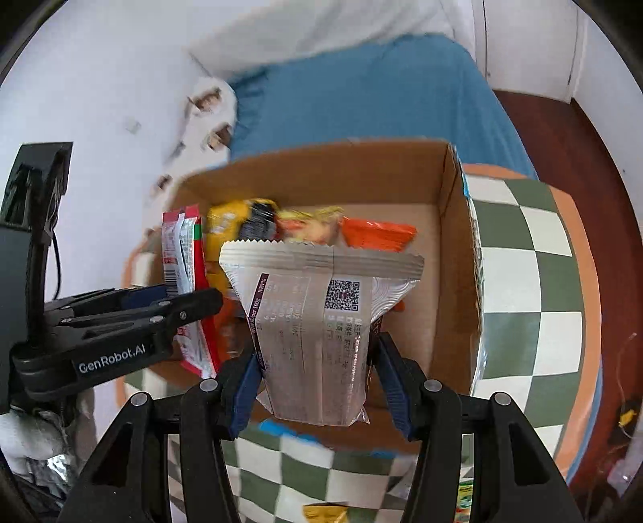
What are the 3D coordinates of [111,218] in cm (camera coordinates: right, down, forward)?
(-89.9, -23.2, 77.6)

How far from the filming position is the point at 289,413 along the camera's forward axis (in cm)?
10.3

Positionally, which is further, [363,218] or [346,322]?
[363,218]

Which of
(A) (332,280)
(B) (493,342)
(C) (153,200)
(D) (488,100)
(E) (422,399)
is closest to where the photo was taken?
(E) (422,399)

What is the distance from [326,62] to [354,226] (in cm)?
125.6

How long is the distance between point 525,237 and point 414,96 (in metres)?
0.79

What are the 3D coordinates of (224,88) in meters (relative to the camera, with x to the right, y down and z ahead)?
(-0.531, -1.029, 1.037)

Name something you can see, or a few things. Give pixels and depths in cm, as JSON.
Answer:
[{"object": "silver packet", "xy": [318, 322], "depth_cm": 8.4}, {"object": "checkered table", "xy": [523, 282], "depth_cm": 22.1}]

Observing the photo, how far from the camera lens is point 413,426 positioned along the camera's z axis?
2.37 inches

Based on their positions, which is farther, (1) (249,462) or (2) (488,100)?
(2) (488,100)

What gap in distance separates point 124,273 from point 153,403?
1.887 feet

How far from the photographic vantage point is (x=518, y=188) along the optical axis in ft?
0.90

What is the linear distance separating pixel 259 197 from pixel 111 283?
936 mm

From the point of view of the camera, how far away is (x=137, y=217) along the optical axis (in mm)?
906

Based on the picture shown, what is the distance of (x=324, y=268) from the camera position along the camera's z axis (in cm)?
9.2

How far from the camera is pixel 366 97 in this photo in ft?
2.62

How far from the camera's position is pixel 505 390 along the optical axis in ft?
0.67

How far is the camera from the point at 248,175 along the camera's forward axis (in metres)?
0.28
